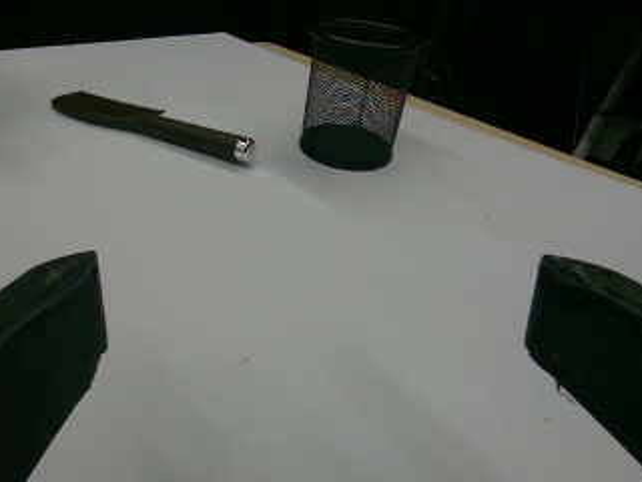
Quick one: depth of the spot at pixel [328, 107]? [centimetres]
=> Approximately 34.4 centimetres
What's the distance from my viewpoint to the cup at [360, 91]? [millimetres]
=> Approximately 330 millimetres
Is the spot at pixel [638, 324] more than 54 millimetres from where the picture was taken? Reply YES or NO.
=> YES
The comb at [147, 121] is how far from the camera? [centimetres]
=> Approximately 35.6 centimetres
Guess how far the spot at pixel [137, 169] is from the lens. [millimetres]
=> Approximately 316 millimetres
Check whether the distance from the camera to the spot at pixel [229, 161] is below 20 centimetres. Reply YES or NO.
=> NO
